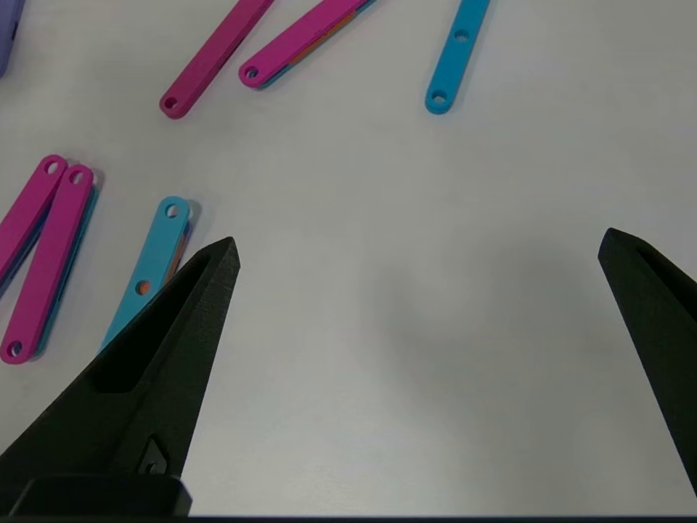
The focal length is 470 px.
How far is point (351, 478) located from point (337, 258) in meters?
0.123

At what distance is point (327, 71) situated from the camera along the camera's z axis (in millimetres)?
329

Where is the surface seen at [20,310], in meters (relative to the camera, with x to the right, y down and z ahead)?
(-0.196, 0.029, 0.296)

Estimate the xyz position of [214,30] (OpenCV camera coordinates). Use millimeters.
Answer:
(-97, -169, 355)

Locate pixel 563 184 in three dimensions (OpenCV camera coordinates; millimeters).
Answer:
(131, -47, 279)

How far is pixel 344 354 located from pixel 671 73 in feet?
0.900

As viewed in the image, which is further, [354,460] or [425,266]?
[425,266]

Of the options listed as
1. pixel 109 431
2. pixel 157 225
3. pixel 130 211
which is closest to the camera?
pixel 109 431

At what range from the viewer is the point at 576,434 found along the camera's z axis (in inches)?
9.30

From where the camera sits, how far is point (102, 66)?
359 millimetres

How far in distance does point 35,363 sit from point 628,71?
41.5 centimetres

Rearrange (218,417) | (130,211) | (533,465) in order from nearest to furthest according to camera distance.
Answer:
(533,465) < (218,417) < (130,211)

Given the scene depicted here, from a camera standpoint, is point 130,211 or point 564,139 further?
point 130,211

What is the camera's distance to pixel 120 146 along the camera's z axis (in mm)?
336

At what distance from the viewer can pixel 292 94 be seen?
328 millimetres

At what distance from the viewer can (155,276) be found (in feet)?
0.949

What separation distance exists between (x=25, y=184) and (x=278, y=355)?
0.205 meters

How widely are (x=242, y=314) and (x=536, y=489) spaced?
0.615 feet

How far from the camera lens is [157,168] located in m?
0.326

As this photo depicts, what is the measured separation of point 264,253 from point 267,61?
133 millimetres

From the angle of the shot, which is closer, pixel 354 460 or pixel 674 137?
pixel 354 460

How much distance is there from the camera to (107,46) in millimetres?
365

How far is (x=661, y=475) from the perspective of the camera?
224mm
